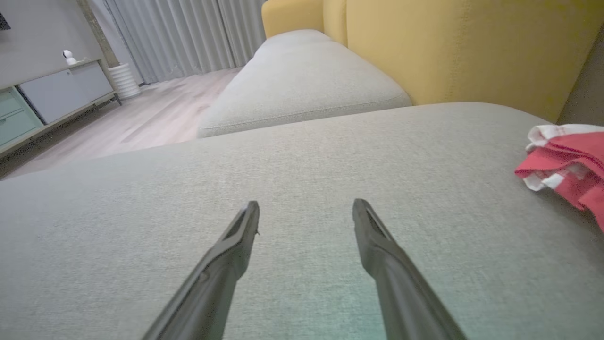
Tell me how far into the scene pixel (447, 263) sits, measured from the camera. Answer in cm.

15.4 cm

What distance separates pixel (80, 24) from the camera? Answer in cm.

239.5 cm

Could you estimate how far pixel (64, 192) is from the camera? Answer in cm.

30.4 cm

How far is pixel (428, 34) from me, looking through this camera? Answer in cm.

48.6 cm

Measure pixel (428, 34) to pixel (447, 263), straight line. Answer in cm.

53.5 cm

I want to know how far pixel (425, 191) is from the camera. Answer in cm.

20.6 cm

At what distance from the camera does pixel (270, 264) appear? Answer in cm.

17.1 cm

